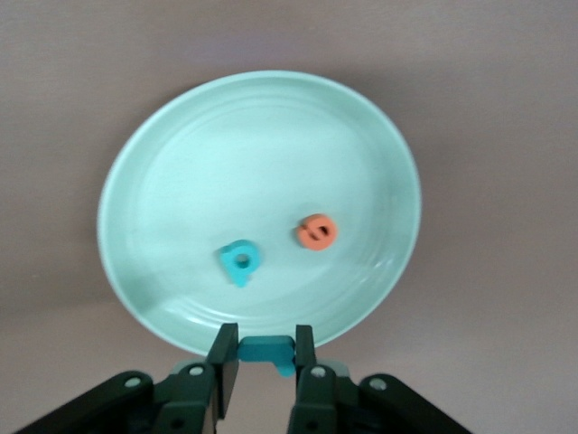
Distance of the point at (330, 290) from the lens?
roughly 0.266 m
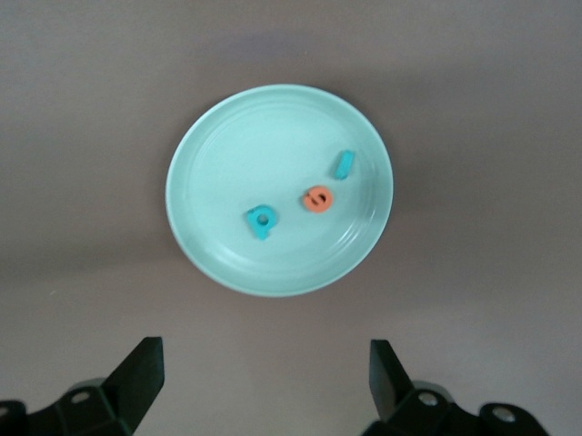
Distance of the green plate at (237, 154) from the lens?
roughly 0.307 m
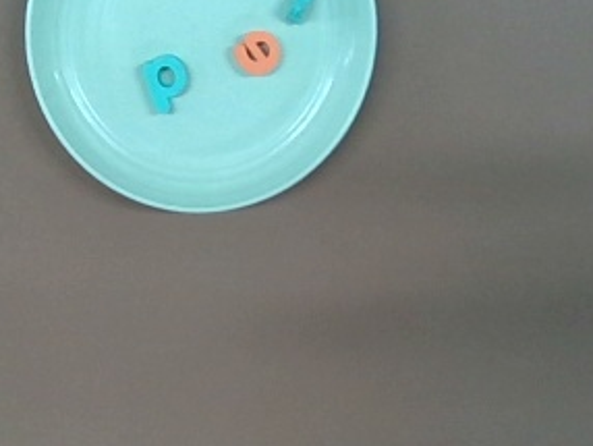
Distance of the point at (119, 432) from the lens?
roughly 0.547 m
